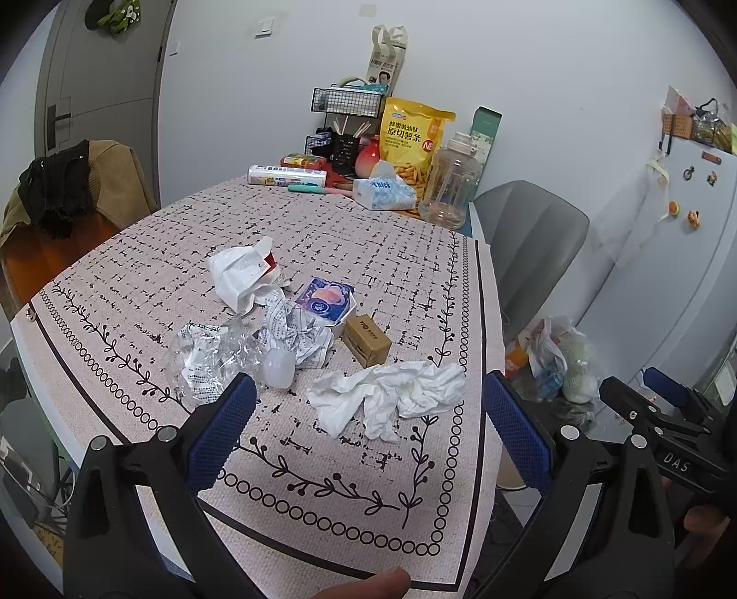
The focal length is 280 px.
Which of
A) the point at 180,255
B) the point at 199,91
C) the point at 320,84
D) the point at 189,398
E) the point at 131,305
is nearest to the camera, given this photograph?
the point at 189,398

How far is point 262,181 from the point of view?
632 mm

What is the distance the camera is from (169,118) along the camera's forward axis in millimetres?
1139

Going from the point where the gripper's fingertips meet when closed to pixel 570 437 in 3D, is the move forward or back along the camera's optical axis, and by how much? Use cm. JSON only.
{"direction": "back", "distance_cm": 7.0}

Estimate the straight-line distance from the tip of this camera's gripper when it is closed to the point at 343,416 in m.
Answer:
0.105

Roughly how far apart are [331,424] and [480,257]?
475mm

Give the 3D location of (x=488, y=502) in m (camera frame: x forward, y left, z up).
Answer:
(0.181, -0.104, -0.179)

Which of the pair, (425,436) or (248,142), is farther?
(248,142)

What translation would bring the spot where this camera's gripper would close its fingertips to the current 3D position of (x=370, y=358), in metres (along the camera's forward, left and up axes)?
(0.137, -0.002, -0.026)

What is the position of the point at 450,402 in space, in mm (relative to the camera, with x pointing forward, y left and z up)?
(237, -75, -97)

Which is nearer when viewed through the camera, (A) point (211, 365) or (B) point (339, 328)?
(A) point (211, 365)

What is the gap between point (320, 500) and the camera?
0.167 metres

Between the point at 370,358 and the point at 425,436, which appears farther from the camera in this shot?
the point at 370,358

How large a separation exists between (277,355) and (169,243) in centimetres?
33.8

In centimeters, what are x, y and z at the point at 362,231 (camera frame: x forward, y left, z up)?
(52.8, 1.2, 12.0)

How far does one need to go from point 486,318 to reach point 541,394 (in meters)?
0.817

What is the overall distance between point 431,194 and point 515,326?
17.77 inches

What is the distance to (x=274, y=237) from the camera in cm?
45.0

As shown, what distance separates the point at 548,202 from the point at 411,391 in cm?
88.2

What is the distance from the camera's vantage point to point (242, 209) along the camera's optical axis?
1.697 ft

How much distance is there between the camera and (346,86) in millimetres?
823

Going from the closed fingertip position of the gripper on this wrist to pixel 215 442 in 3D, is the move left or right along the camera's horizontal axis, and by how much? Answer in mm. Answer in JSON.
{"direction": "left", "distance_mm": 49}

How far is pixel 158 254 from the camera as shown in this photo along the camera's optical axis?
35.1 cm

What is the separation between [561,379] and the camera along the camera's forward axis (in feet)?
2.822

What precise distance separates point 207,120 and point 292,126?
1.813 feet

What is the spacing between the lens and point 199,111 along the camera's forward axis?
1085 millimetres

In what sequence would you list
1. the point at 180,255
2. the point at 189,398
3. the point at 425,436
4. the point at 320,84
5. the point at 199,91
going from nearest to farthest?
1. the point at 189,398
2. the point at 425,436
3. the point at 180,255
4. the point at 320,84
5. the point at 199,91
